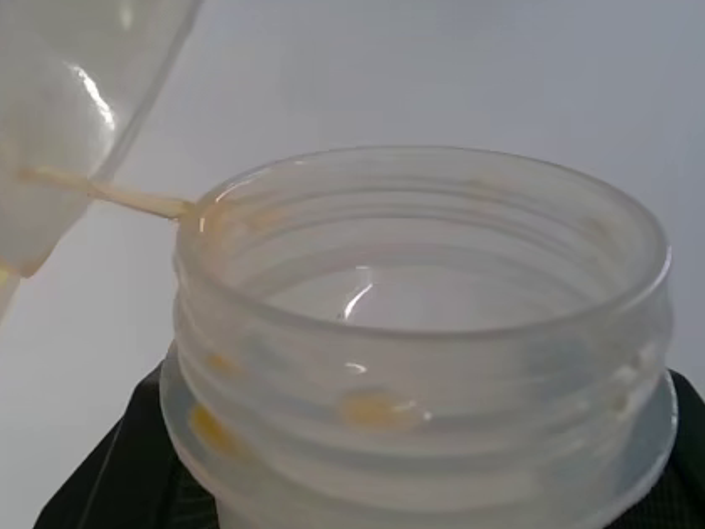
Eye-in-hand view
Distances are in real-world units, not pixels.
- point-to-point distance the spot at pixel [156, 437]–the spot at pixel [155, 408]: 4 mm
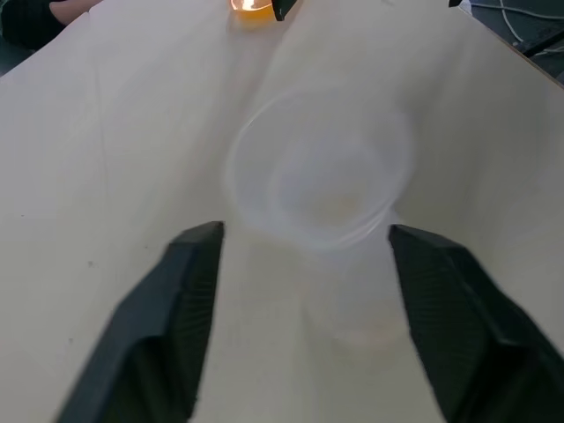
- point-to-point distance the spot at pixel [254, 50]–the spot at pixel [203, 336]: 383 mm
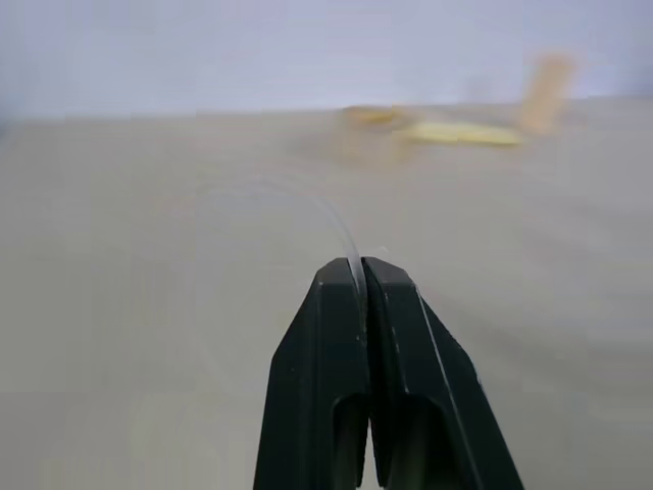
- point-to-point distance the spot at pixel [338, 338]–the spot at pixel [408, 284]: 19 mm
